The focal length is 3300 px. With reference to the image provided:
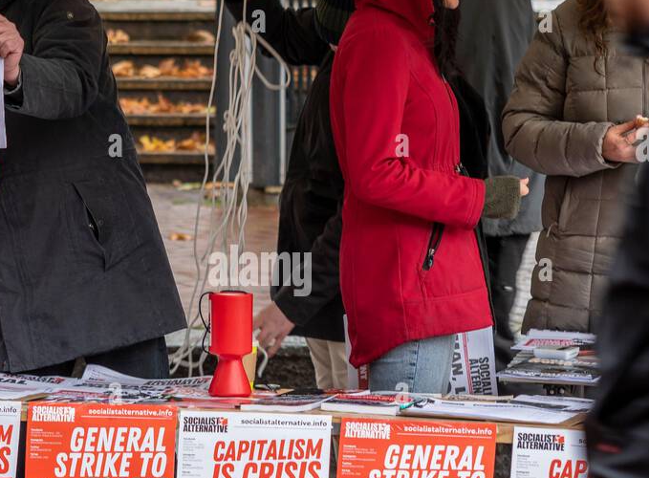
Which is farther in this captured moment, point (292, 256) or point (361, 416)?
point (292, 256)

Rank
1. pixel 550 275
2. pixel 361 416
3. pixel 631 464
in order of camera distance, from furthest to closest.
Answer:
pixel 550 275 > pixel 361 416 > pixel 631 464

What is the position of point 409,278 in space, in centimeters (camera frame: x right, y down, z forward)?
(21, 10, 833)

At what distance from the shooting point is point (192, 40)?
26.5 metres

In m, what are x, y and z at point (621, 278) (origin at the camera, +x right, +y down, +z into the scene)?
(0.42, 0.06, 4.66)

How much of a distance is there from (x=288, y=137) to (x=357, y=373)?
13197 millimetres

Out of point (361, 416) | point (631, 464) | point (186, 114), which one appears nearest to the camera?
point (631, 464)

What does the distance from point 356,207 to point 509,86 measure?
7.99 feet

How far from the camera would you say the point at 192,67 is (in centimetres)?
2582

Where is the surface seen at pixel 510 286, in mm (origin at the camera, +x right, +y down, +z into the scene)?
(631, 160, 11178)

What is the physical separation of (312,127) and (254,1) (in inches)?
24.9

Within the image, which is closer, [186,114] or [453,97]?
[453,97]

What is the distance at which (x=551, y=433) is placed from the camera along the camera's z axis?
25.0 ft

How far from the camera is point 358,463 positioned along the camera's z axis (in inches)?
305

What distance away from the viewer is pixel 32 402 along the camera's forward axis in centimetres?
810

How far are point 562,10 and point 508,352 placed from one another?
6.61 ft

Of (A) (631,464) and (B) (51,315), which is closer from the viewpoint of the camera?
(A) (631,464)

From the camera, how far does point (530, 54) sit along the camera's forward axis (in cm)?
965

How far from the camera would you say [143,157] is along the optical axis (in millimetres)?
23952

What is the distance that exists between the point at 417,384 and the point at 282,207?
6.45ft

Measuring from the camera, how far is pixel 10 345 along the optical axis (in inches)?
349

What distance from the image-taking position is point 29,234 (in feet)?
29.1

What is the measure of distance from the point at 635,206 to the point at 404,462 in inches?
126
